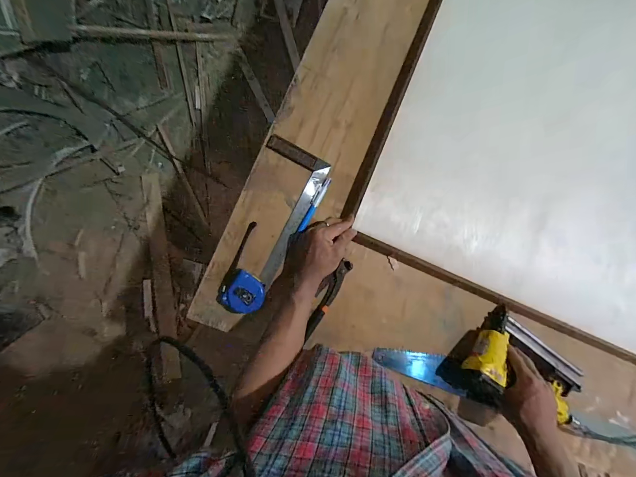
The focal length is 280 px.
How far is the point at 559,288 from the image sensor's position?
60.5cm

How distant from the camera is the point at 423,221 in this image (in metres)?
0.547

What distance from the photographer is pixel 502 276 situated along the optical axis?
577 mm

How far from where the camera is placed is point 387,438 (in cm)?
27.0

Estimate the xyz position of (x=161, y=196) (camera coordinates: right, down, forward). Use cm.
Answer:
(-69.8, -18.6, 126.1)

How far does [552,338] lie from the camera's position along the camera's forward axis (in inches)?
24.31

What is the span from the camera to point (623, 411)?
0.607 m

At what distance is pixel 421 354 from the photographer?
56.7 cm

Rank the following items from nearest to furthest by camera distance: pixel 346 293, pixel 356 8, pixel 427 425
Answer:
1. pixel 427 425
2. pixel 346 293
3. pixel 356 8

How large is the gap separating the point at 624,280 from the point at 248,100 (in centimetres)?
148.7

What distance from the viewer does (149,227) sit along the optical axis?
1.229m

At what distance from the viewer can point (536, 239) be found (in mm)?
592

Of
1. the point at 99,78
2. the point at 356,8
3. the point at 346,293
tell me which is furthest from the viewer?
the point at 99,78

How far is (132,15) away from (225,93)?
471mm

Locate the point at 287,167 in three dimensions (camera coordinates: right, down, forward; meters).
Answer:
(-0.060, -0.140, 0.557)

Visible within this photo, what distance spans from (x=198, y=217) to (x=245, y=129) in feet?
1.627

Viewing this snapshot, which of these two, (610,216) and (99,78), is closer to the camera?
(610,216)

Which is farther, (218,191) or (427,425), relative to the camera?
(218,191)

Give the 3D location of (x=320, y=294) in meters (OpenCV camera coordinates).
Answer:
(0.005, 0.106, 0.535)

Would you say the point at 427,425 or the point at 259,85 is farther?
the point at 259,85

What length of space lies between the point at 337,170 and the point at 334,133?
74 mm

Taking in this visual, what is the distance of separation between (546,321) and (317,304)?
1.630 ft

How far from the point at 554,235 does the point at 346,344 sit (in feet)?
1.633
